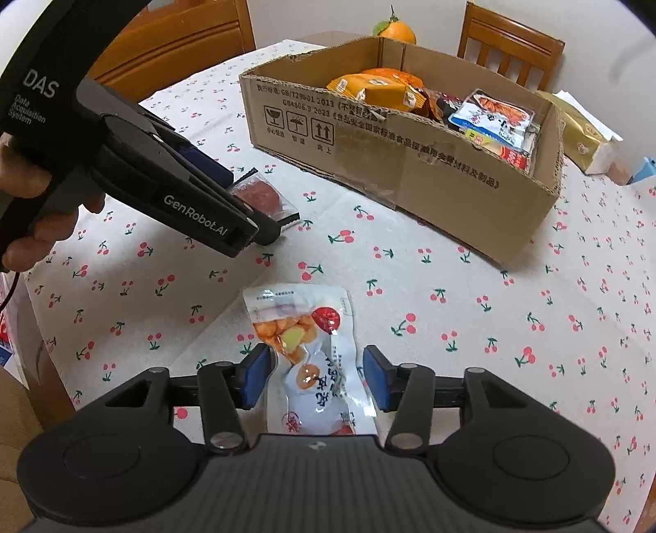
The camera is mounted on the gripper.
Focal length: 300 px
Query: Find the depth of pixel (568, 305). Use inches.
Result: About 7.1 in.
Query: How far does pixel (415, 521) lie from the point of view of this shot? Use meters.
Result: About 0.035 m.
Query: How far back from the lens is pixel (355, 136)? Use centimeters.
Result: About 19.3 cm.
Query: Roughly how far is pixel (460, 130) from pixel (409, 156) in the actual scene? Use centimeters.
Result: About 10.3 cm.
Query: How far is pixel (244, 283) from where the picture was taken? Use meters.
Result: About 0.194 m.
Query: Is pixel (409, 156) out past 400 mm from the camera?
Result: No.
